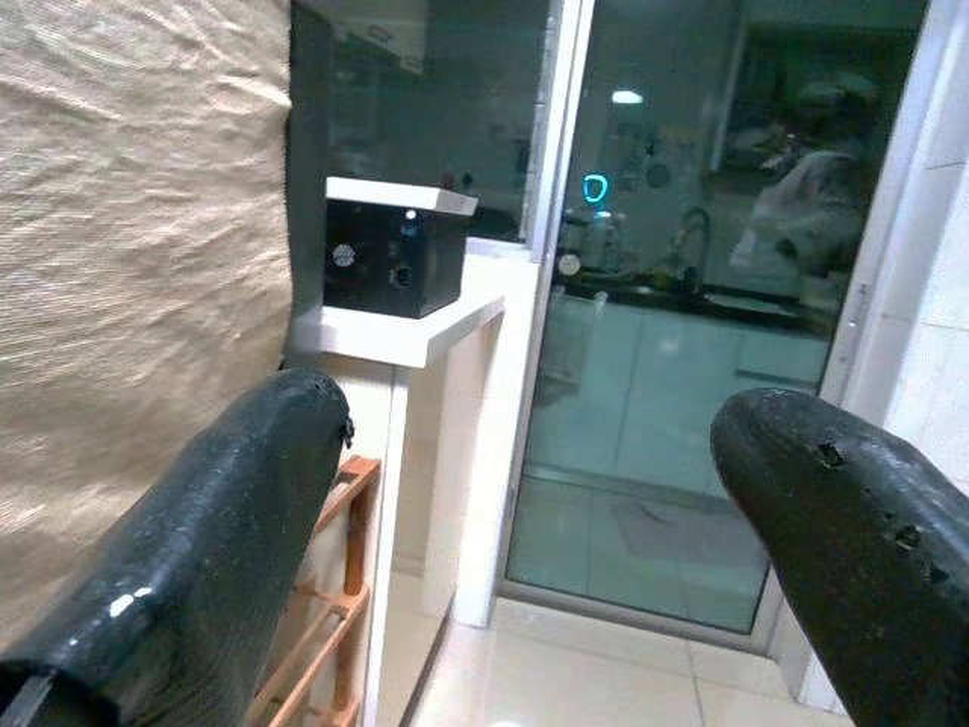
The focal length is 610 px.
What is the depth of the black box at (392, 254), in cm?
75.3
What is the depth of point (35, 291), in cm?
28.2
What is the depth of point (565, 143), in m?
1.127
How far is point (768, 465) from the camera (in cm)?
8.5
